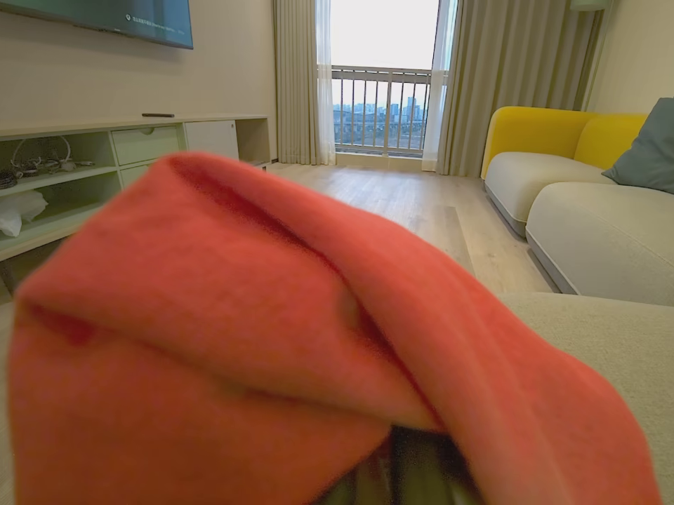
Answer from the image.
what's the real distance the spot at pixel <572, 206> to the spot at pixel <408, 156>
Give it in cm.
288
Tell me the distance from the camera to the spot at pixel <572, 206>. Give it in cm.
115
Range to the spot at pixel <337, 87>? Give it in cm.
380
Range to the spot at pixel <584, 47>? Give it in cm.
304
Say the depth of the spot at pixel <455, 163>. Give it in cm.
365
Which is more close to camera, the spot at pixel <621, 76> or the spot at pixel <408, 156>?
spot at pixel <621, 76>
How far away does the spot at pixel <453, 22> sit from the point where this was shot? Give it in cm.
325
